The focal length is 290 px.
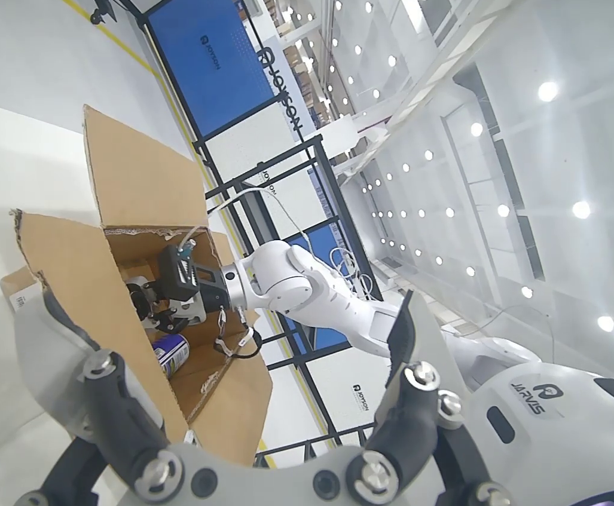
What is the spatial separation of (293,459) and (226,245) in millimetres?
2511

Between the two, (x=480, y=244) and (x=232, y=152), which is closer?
(x=232, y=152)

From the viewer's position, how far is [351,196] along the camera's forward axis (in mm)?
6461

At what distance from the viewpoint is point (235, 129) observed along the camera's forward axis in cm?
318.4

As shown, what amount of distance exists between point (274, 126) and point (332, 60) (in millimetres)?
3488

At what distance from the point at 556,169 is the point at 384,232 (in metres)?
2.97

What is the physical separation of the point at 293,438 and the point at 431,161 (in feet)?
17.11

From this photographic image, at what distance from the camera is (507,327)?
5168mm

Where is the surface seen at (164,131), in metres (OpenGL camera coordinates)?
(-1.300, 1.129, -2.559)

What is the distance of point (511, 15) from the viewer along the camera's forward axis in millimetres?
4048

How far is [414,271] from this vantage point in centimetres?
654.5

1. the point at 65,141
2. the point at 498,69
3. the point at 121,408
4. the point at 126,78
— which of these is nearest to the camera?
the point at 121,408

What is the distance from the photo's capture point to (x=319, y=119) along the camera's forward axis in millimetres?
5615

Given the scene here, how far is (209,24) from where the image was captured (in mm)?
3052

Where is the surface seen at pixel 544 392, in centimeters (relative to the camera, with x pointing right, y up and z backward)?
(33.2, -19.3, -40.6)

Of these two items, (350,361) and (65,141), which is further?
(350,361)

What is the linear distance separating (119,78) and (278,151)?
159.8 centimetres

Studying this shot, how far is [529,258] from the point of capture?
4915 millimetres

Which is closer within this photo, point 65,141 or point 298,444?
point 65,141

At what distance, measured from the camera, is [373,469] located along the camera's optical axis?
5.5 centimetres

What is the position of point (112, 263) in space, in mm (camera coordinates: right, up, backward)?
(-192, -9, -260)

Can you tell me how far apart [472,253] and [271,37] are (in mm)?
4833

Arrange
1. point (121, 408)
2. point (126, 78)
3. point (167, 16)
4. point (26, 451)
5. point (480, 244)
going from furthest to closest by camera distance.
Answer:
point (480, 244) → point (167, 16) → point (126, 78) → point (26, 451) → point (121, 408)
